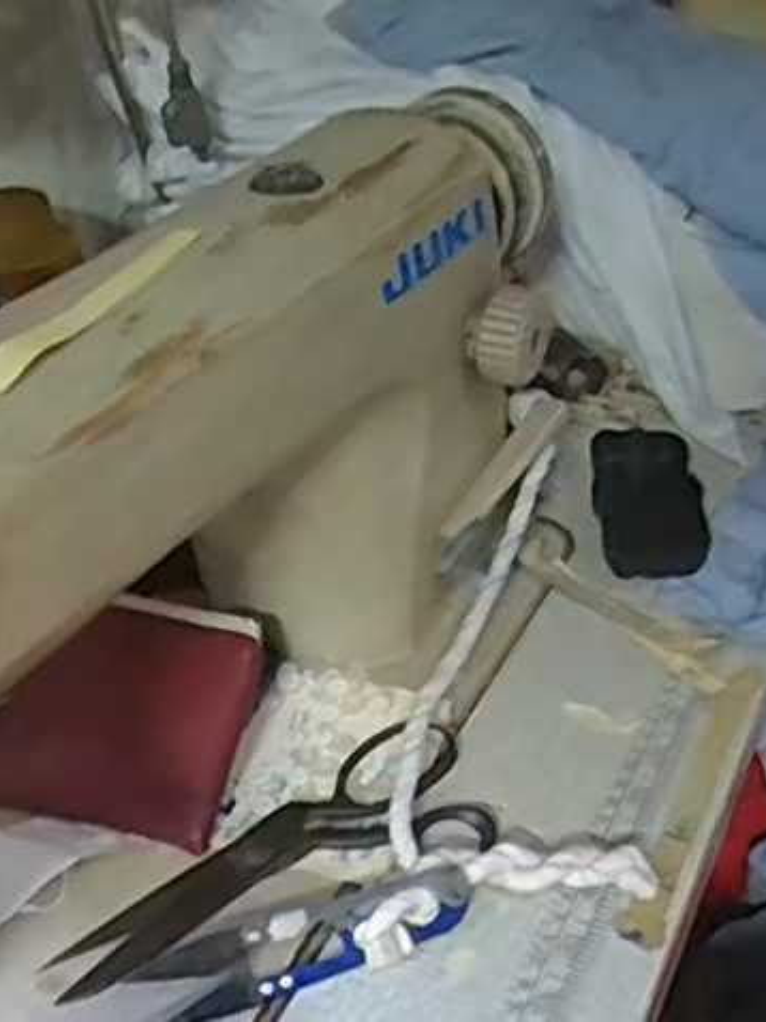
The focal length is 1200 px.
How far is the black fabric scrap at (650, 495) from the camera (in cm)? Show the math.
Edge pixels: (650, 430), (650, 580)
True span ≈ 7.8 cm
Span in the image = 580 − 430 = 150 px
Depth = focal length × true span / span in the image = 1200 × 7.8 / 150 = 62.4 cm
